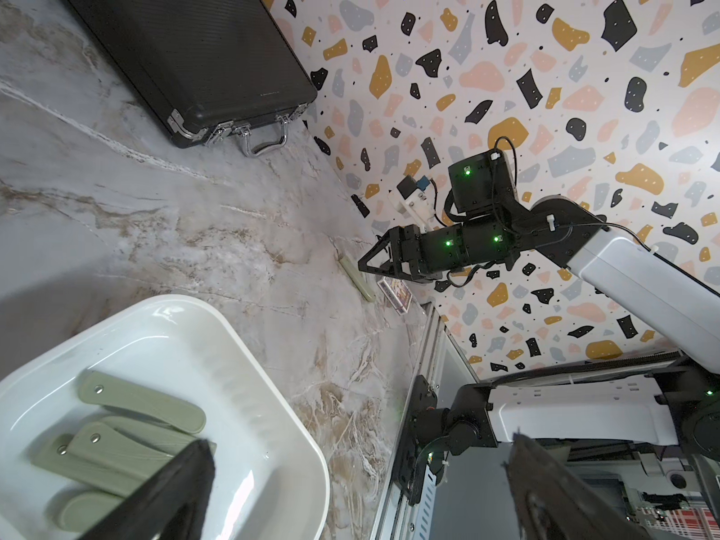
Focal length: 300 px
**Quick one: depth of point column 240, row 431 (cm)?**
30.3 cm

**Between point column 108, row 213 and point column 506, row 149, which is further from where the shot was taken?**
point column 506, row 149

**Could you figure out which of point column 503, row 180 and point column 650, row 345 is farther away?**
point column 650, row 345

